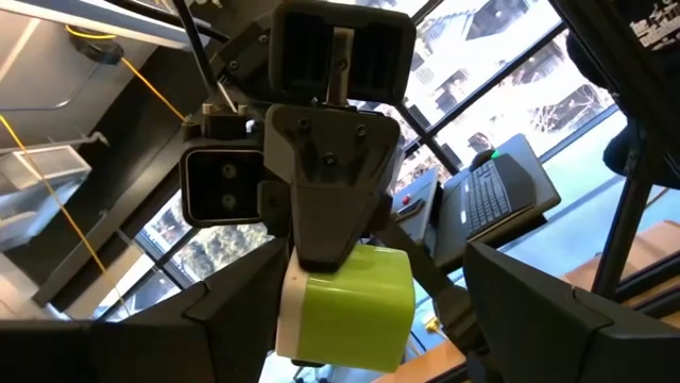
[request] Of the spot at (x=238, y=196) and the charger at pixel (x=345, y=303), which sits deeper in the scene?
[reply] the spot at (x=238, y=196)
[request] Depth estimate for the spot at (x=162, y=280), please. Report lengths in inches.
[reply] 154.3 in
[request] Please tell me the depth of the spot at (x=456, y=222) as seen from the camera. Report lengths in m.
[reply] 0.979 m
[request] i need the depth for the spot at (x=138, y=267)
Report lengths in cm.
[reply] 387.6 cm
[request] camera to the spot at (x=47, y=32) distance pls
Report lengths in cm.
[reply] 227.0 cm
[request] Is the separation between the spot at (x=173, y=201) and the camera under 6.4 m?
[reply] yep
